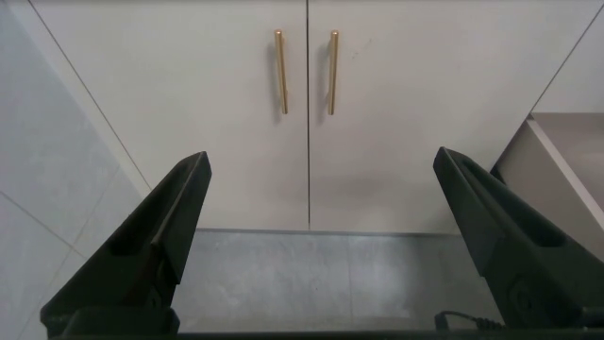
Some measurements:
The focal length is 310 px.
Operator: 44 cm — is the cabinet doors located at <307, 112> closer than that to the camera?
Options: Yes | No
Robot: No
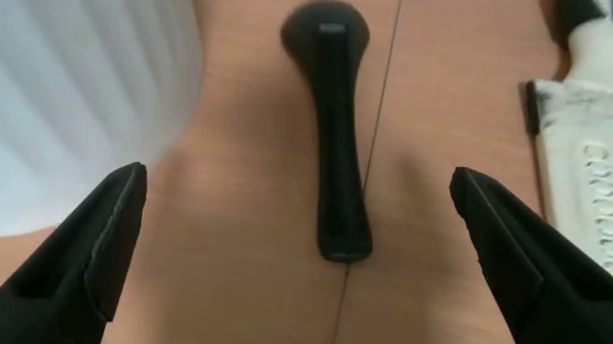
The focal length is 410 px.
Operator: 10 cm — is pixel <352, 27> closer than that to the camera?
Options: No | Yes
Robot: No
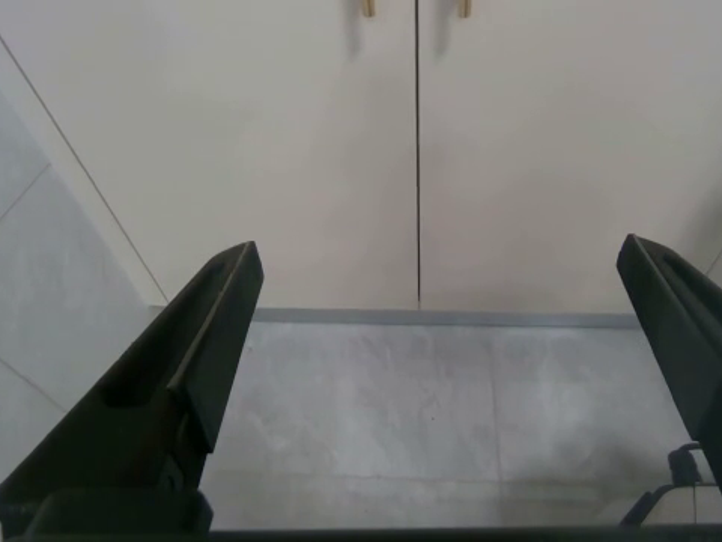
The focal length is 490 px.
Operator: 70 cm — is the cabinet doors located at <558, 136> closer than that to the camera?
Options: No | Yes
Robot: Yes
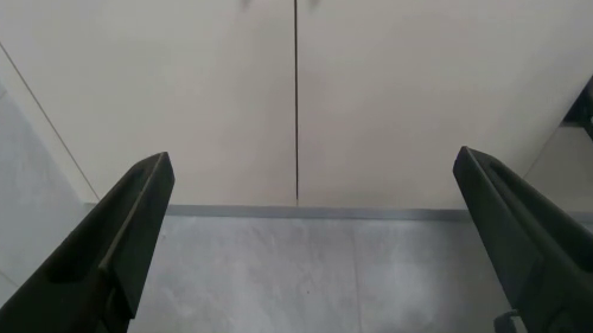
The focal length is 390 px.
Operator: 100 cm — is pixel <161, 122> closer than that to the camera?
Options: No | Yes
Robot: Yes
